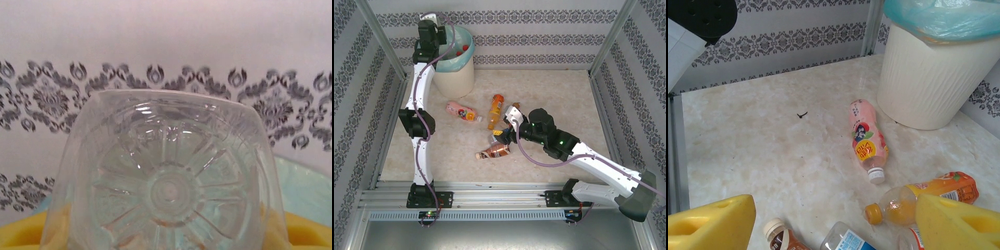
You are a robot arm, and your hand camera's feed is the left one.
What distance is pixel x=2, y=25 from the camera at, in cm? Use a full sentence.
Answer: Along the camera's viewing axis, pixel x=2, y=25 is 18.0 cm out.
What's the z-distance of pixel x=179, y=18 from the camera, in cm? Use a full sentence.
Answer: The distance from the camera to pixel x=179, y=18 is 16.6 cm.
What depth does the camera see pixel x=14, y=117 at, in cm? Use a full sentence.
Answer: From the viewpoint of this photo, pixel x=14, y=117 is 23.0 cm away.
How much more distant from the viewpoint is pixel x=65, y=136 than pixel x=2, y=70, in cm? Use a full sentence.
Answer: The depth offset of pixel x=65, y=136 relative to pixel x=2, y=70 is 3.7 cm.
Give me the range from the camera to pixel x=83, y=10. (Unit: cm) Use a full sentence.
Answer: Pixel x=83, y=10 lies at roughly 16.8 cm from the camera.
what depth is pixel x=47, y=131 at
(Unit: cm) Use a full sentence.
Answer: Relative to the camera, pixel x=47, y=131 sits at a depth of 23.7 cm.
